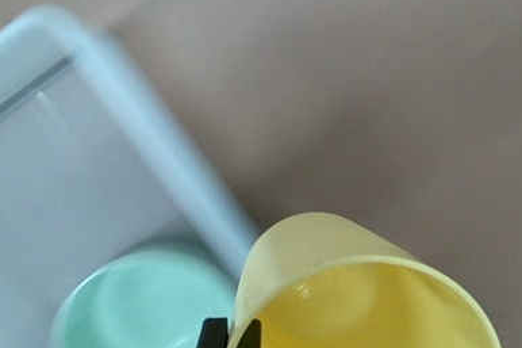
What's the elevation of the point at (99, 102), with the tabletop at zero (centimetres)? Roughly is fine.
0 cm
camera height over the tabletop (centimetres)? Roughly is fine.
34 cm
